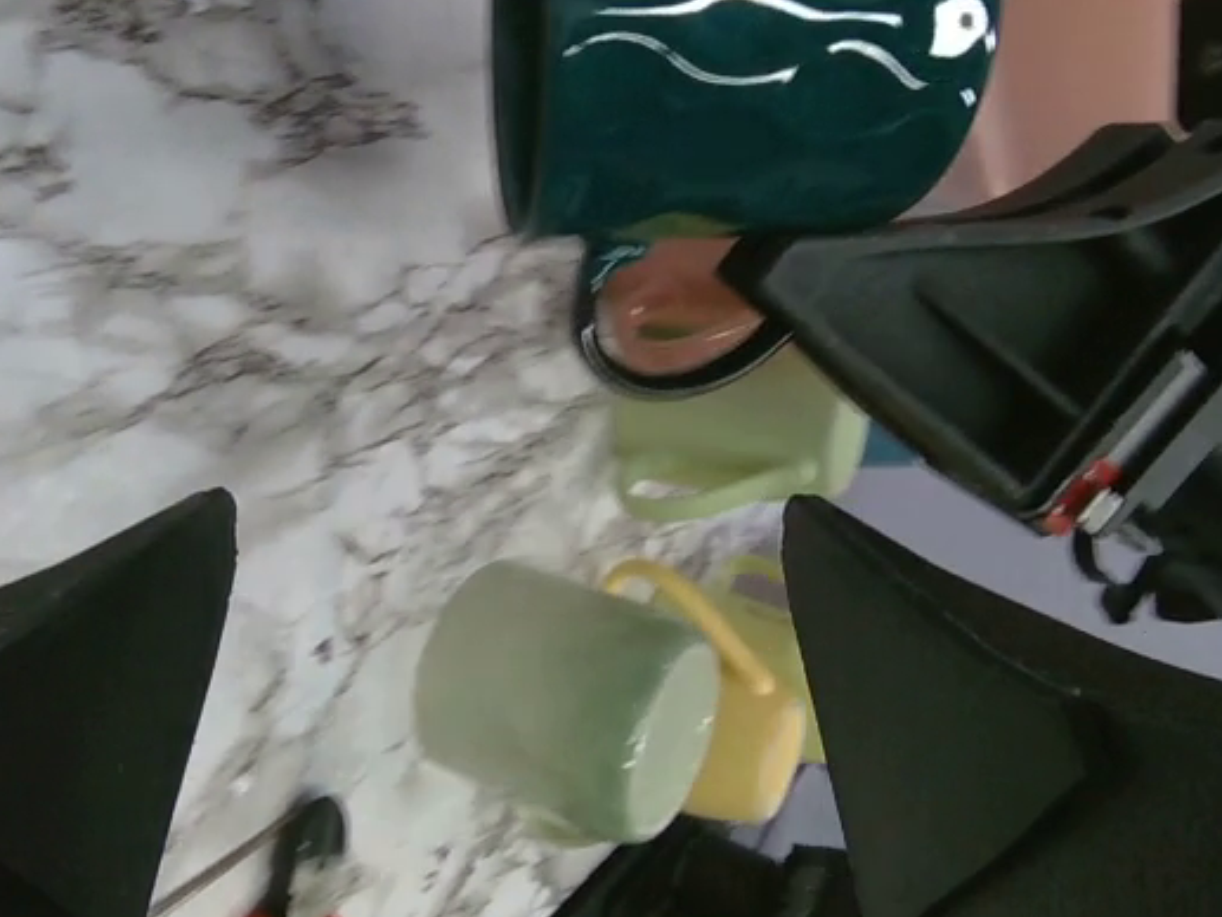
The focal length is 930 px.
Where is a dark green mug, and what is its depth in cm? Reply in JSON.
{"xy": [743, 12], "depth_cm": 15.4}
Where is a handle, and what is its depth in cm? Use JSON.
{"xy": [674, 587], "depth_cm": 43.0}
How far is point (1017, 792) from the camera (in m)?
0.074
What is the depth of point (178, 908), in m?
0.266
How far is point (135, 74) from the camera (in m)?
0.214
